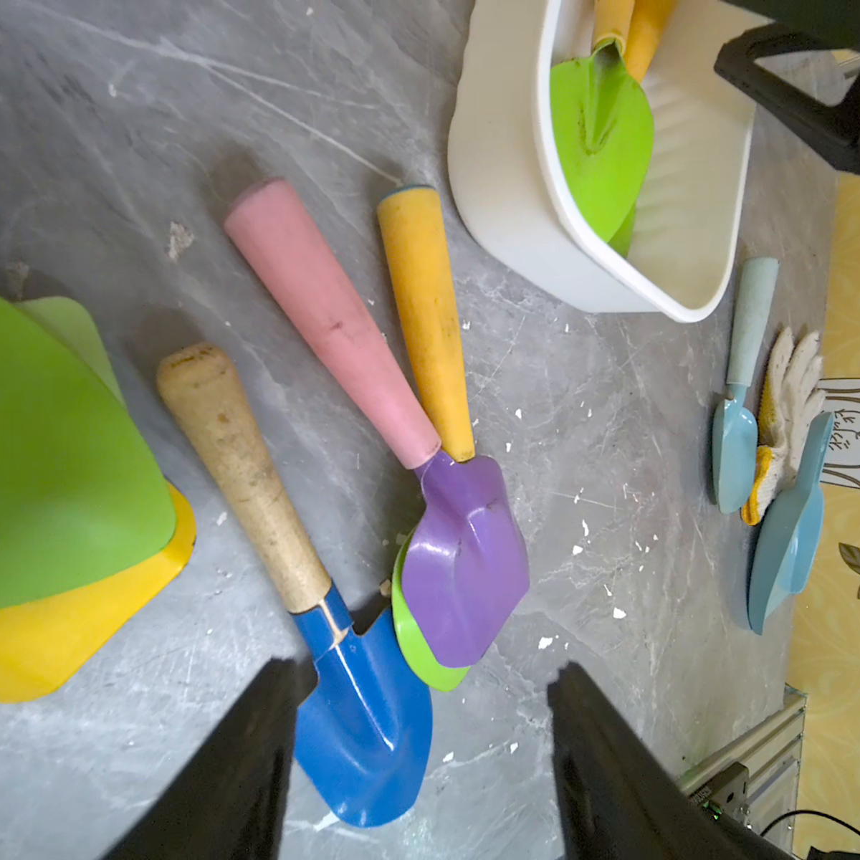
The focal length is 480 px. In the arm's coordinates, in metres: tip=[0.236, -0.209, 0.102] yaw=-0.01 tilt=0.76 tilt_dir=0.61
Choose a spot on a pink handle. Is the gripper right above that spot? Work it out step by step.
Pink handle: at (354, 343)
Where the gripper would land: (263, 568)
Error right in the picture ≈ 0.027 m
Error up in the picture ≈ 0.069 m
Picture right, in the arm's axes = (cos(yaw), sin(yaw)) = (cos(-0.01), sin(-0.01)) = (1.000, -0.010)
Picture up, in the arm's axes = (-sin(yaw), cos(yaw)) = (0.010, 1.000)
Move = error right · picture right + error up · picture up = 0.027 · (1.000, -0.010) + 0.069 · (0.010, 1.000) = (0.028, 0.069) m
New position = tip + move = (0.236, -0.209) + (0.028, 0.069) = (0.264, -0.140) m
Distance to move = √(0.028² + 0.069²) = 0.074 m
Lined up (within 0.02 m)? 0.074 ≥ 0.02, so no
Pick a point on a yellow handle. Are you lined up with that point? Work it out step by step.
Yellow handle: at (425, 313)
Where the gripper would land: (263, 568)
Error right in the picture ≈ 0.062 m
Error up in the picture ≈ 0.082 m
Picture right, in the arm's axes = (cos(yaw), sin(yaw)) = (cos(-0.01), sin(-0.01)) = (1.000, -0.010)
Picture up, in the arm's axes = (-sin(yaw), cos(yaw)) = (0.010, 1.000)
Move = error right · picture right + error up · picture up = 0.062 · (1.000, -0.010) + 0.082 · (0.010, 1.000) = (0.063, 0.081) m
New position = tip + move = (0.236, -0.209) + (0.063, 0.081) = (0.299, -0.128) m
Distance to move = √(0.063² + 0.081²) = 0.103 m
Lined up (within 0.02 m)? 0.103 ≥ 0.02, so no
